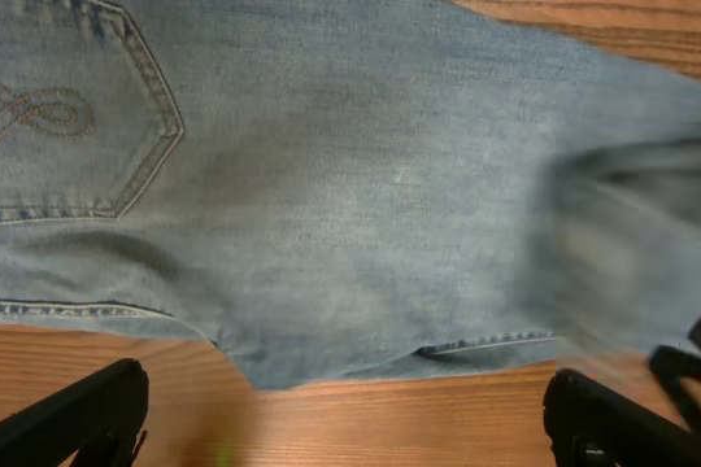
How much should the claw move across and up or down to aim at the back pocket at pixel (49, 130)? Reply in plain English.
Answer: The offset is 158 mm to the left and 25 mm up.
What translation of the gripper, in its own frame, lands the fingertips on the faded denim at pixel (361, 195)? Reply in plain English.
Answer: In the end effector's frame, the offset from the fingertips to the faded denim at pixel (361, 195) is 8 mm to the right, 20 mm down and 173 mm forward.
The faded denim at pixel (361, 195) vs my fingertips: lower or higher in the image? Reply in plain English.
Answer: In the image, the faded denim at pixel (361, 195) appears higher than the fingertips.
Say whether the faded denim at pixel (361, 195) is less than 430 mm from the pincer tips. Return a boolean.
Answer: True
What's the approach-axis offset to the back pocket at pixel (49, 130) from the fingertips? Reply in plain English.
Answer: 151 mm more.
